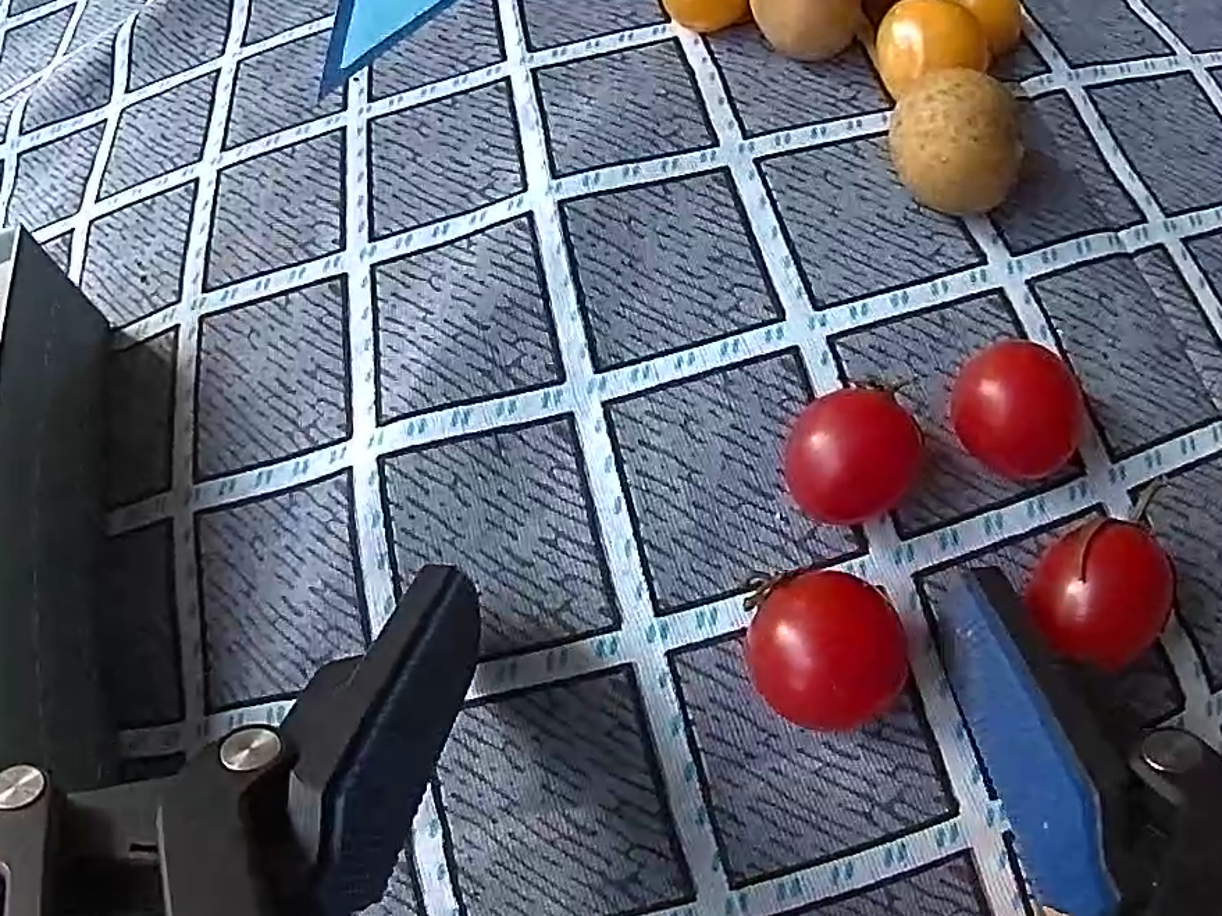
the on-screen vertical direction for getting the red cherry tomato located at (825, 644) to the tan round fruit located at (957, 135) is up
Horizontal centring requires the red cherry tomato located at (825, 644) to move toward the left.
